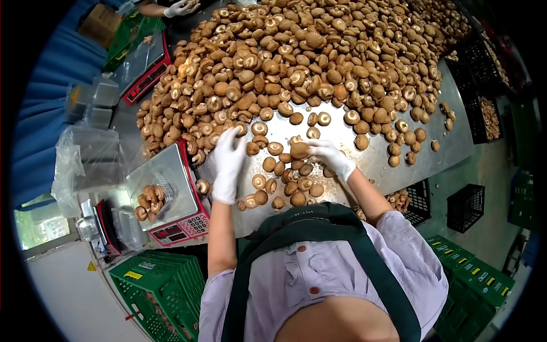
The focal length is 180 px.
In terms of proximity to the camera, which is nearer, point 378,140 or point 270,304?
point 270,304

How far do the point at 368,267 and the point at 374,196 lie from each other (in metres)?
0.22

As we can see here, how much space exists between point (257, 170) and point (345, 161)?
26.7 centimetres

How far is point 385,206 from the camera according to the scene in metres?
0.37

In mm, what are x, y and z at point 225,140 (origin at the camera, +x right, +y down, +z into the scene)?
(-131, -84, 403)

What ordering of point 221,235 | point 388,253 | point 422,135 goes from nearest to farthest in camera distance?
point 388,253 → point 221,235 → point 422,135

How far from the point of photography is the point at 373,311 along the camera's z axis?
0.455 ft

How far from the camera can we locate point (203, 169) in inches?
21.89

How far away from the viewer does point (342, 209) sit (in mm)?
441

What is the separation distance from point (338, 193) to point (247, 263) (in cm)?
36.6

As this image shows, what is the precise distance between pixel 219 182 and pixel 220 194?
0.096ft

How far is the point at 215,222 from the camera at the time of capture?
1.266 ft

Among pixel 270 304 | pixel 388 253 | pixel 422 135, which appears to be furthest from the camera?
pixel 422 135

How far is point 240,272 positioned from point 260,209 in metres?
0.29

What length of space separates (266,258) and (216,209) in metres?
0.20

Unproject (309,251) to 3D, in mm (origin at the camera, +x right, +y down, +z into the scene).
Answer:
(46, 117, 250)

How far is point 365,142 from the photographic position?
0.48 meters

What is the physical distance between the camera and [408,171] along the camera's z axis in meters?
0.50

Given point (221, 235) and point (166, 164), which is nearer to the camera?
point (221, 235)

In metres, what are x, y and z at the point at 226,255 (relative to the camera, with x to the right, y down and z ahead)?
(-0.128, 0.194, 0.376)

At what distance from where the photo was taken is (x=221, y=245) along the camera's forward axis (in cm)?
37.6

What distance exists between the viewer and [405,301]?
0.13m

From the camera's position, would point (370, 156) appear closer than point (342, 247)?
No
